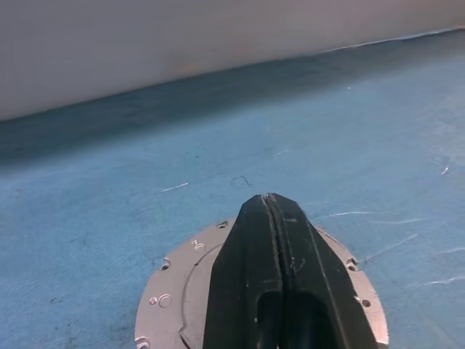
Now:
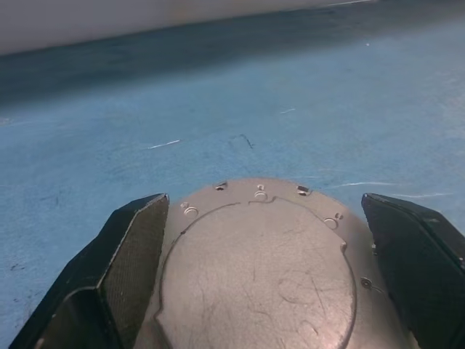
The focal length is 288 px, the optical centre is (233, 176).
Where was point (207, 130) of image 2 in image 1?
[211, 173]
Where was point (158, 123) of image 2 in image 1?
[167, 169]
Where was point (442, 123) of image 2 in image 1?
[415, 156]
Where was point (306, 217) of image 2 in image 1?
hidden
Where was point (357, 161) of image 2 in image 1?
[342, 194]
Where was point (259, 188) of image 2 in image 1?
hidden
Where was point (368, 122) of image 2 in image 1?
[351, 159]
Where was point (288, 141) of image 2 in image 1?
[282, 179]
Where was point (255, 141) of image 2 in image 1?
[253, 181]
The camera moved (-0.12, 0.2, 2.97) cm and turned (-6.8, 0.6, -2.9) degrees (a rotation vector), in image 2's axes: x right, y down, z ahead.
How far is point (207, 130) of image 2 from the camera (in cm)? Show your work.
Match in image 1: (211, 173)
Lens distortion: small
Corrected for the turn = (211, 173) rotated by (6.8, -0.6, 2.9) degrees = (209, 137)
Shift in y = 137 - 130 = 7 px, too small to triangulate
Depth ~ 21.3 cm
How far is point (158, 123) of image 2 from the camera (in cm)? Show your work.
Match in image 1: (167, 169)
Lens distortion: small
Corrected for the turn = (167, 169) rotated by (6.8, -0.6, 2.9) degrees = (164, 131)
Shift in y = 131 - 123 = 8 px, too small to triangulate
Depth ~ 22.1 cm
